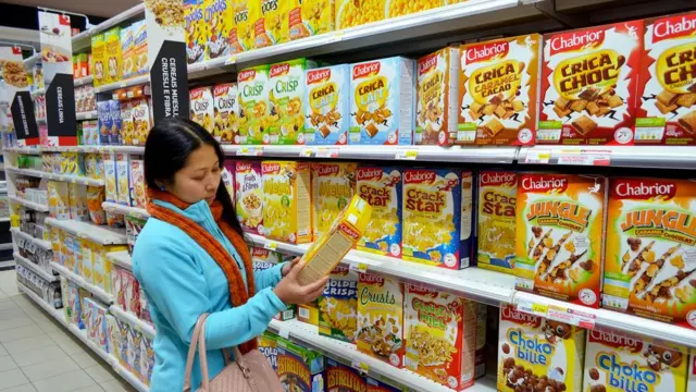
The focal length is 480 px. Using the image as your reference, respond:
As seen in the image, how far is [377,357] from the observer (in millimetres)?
2088

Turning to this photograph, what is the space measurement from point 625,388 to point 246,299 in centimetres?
125

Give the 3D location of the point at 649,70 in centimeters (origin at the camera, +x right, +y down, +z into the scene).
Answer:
(82, -34, 129)

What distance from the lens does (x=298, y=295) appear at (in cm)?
155

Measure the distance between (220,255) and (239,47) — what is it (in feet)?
4.75

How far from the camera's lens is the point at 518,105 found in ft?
5.01

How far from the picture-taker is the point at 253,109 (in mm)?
2574

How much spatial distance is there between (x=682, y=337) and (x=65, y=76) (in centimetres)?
440

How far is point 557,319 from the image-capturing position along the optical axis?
4.72ft

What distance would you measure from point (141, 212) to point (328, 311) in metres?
1.77

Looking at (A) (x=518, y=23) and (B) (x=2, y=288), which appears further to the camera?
(B) (x=2, y=288)

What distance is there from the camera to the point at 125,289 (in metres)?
3.71

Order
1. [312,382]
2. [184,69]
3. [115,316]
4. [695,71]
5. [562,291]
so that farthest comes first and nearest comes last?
1. [115,316]
2. [184,69]
3. [312,382]
4. [562,291]
5. [695,71]

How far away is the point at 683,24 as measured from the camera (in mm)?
1222

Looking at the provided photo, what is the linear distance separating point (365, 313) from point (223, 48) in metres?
1.72

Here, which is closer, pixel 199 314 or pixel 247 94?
pixel 199 314

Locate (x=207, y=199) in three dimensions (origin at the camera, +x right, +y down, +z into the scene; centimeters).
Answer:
(-53, 1, 179)

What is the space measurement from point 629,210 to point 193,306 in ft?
4.42

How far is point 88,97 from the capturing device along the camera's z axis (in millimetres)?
4293

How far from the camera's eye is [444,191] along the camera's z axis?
1.87 metres

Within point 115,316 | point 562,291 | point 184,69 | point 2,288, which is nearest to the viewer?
point 562,291

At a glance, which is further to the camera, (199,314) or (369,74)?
(369,74)

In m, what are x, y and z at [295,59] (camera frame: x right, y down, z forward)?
(-0.28, -0.72, 2.50)
